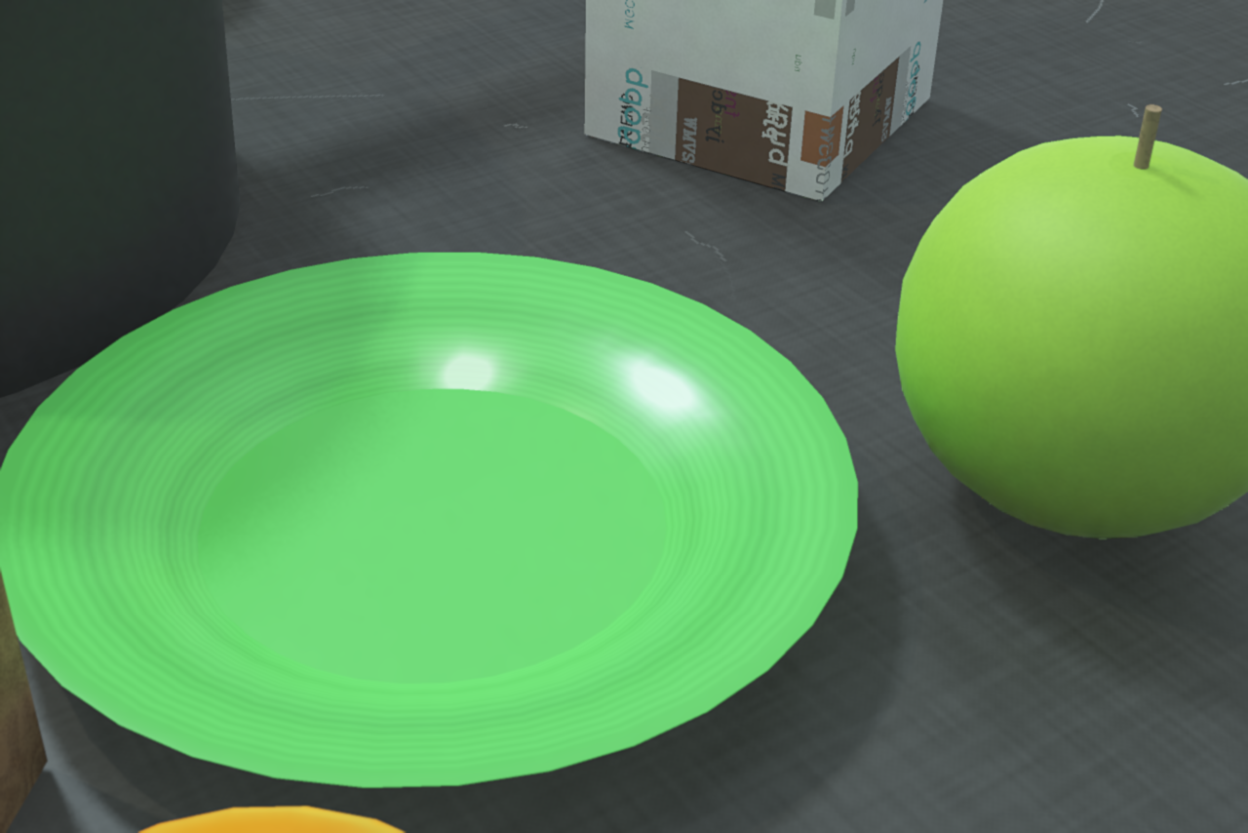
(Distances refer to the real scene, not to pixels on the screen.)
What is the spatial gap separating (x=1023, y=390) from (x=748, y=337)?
0.225 feet

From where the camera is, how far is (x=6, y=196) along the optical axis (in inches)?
12.21

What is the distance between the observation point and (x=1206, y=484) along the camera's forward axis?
0.273 metres

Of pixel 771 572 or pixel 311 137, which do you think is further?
pixel 311 137

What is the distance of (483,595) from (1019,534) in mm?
96

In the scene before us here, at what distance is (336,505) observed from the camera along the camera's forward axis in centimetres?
29.9

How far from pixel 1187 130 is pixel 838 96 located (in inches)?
4.21

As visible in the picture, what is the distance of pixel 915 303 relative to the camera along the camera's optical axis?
28.9 cm

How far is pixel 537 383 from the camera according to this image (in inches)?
12.92

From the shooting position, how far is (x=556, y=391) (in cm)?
32.6

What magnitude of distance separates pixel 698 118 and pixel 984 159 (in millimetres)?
73

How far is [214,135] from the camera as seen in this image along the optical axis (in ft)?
1.189

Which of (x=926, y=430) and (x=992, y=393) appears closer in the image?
(x=992, y=393)

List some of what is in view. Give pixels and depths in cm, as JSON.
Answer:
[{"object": "plate", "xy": [423, 519], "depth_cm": 29.7}]

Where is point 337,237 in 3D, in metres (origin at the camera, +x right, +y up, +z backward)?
(-0.064, 0.040, -0.383)

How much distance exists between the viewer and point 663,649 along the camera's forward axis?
0.261 m

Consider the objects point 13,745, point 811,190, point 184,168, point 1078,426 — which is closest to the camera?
point 13,745

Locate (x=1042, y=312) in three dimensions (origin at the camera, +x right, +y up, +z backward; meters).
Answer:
(0.065, 0.016, -0.266)
